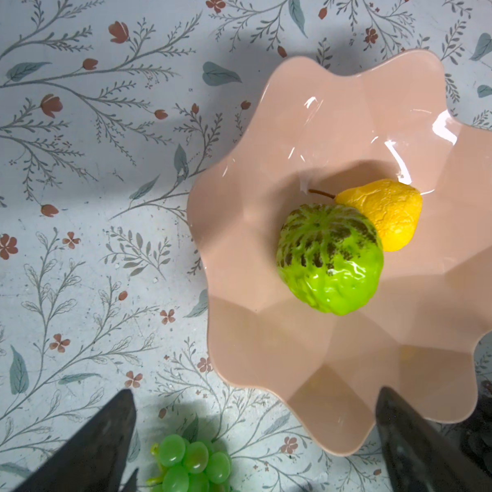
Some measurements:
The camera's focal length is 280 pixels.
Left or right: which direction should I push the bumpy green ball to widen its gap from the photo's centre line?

right

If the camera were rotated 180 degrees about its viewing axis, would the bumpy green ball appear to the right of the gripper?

no

